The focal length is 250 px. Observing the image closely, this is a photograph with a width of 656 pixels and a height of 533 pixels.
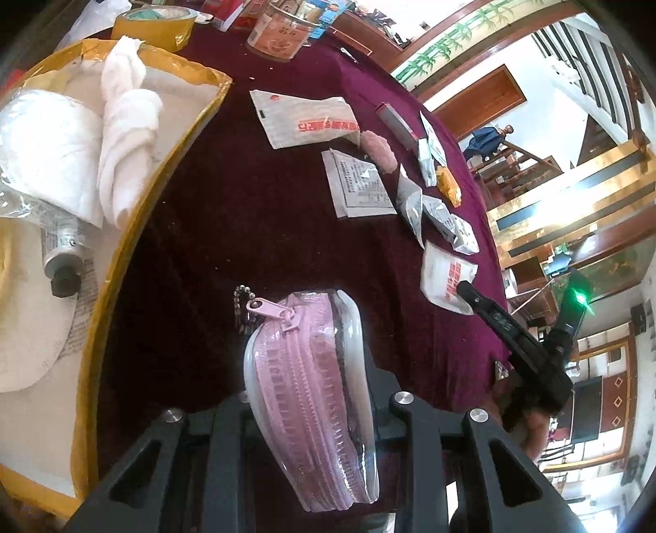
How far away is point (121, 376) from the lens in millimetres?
89

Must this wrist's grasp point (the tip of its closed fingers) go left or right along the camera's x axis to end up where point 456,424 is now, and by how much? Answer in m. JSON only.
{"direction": "right", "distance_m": 0.045}

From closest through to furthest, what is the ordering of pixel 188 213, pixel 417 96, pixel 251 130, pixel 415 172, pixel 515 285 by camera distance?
pixel 188 213 → pixel 251 130 → pixel 415 172 → pixel 417 96 → pixel 515 285

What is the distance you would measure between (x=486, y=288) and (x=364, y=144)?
34.1 centimetres

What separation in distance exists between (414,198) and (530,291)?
9.226 feet

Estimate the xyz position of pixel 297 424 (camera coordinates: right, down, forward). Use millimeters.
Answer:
(-8, 41, 65)

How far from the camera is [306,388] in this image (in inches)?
2.71

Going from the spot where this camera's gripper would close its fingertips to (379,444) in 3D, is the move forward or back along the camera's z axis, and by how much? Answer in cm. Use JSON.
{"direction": "back", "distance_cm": 6.5}

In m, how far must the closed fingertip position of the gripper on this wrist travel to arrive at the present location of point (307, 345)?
0.059

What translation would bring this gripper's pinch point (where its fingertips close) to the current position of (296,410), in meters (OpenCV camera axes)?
(-0.008, 0.002, -0.064)

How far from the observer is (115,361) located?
8.9cm

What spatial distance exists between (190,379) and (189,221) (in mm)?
91

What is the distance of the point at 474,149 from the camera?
2397mm

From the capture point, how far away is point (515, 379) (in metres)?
0.161

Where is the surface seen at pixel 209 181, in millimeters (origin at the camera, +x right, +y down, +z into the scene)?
(-78, -70, 150)

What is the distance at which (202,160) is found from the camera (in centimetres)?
15.0

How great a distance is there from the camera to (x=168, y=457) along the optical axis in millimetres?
48

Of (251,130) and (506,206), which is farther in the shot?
(506,206)

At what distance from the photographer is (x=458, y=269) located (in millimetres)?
311

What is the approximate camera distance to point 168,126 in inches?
5.23

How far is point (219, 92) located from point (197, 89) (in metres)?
0.037

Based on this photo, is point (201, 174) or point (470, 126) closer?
point (201, 174)

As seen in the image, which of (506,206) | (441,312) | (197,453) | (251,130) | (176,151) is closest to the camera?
(197,453)

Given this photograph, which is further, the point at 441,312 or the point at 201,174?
the point at 441,312

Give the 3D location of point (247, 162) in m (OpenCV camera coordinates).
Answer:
(-0.059, -0.092, 0.173)

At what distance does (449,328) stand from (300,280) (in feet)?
0.656

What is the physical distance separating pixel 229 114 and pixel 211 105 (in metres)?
0.064
